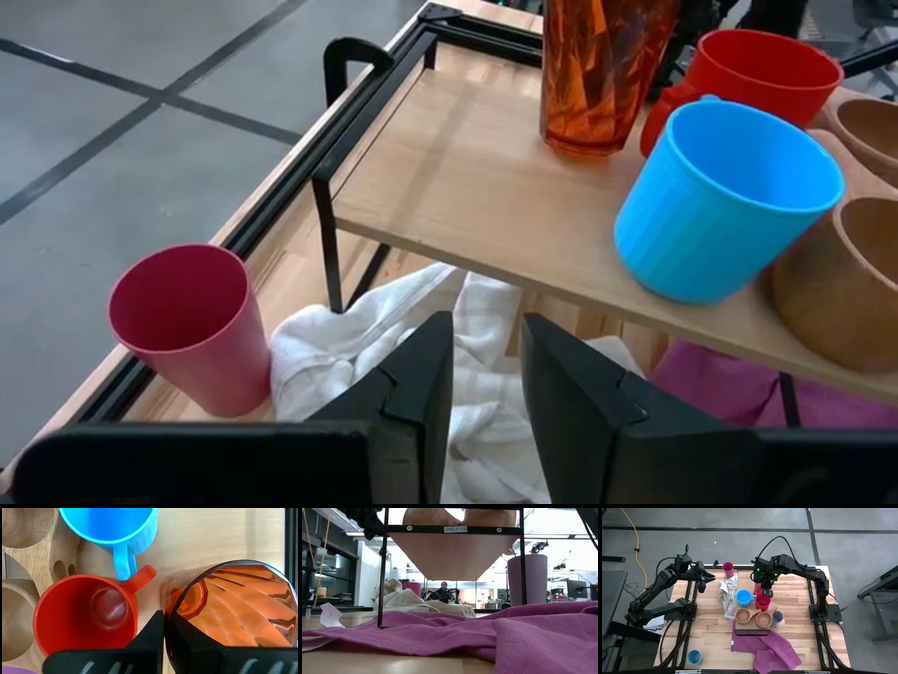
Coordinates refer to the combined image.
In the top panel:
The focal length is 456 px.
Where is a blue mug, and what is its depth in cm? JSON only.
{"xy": [722, 195], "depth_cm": 20.6}
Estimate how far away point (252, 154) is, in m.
1.787
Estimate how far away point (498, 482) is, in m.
0.287
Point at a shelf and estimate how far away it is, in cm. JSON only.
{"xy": [463, 166], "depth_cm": 33.1}
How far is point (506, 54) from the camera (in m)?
0.739
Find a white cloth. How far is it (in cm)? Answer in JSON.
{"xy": [384, 321], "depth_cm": 38.2}
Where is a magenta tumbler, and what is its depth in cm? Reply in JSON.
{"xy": [190, 321], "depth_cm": 31.7}
